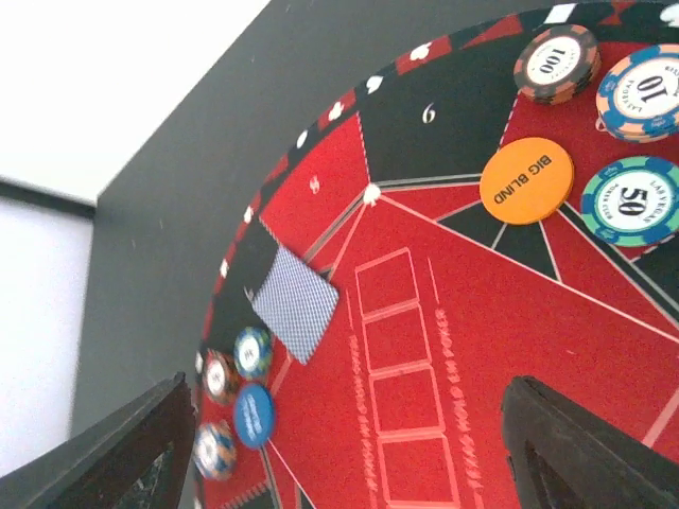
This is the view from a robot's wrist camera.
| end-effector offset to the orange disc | Right by 97mm, up by 12mm and forward by 147mm. |
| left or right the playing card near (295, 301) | Left. |
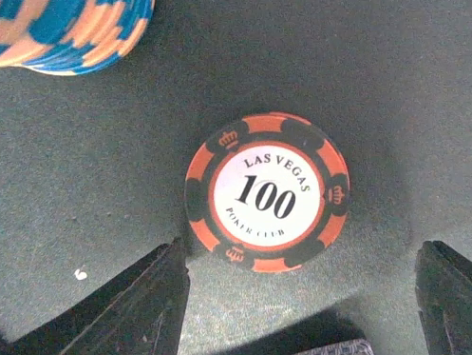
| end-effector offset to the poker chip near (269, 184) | Left by 8mm, up by 22mm and forward by 2mm. |
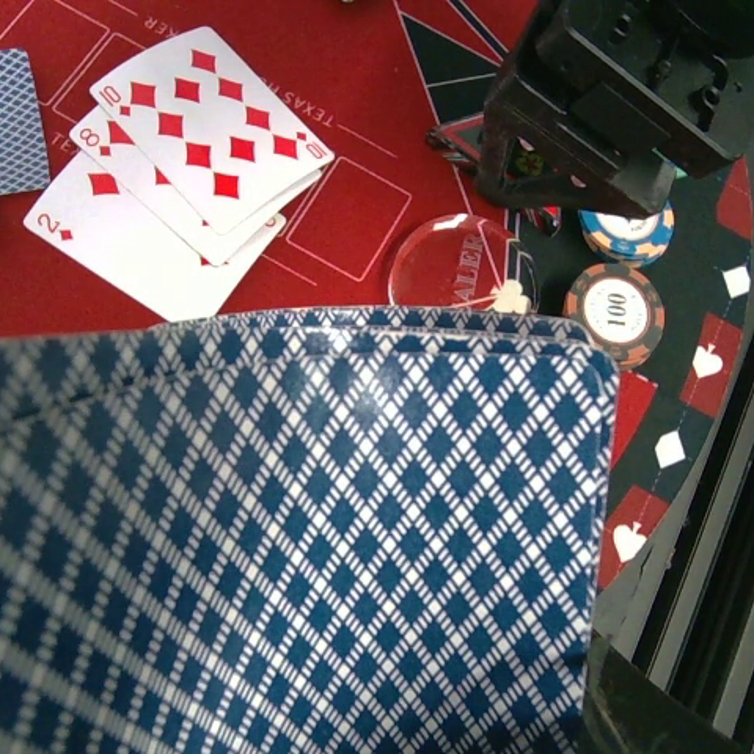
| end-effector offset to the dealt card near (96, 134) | Left by 112mm, up by 55mm and forward by 192mm. |
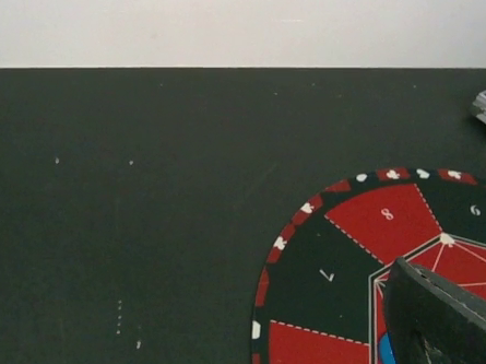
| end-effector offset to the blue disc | Right by 166mm, down by 259mm and forward by 177mm. |
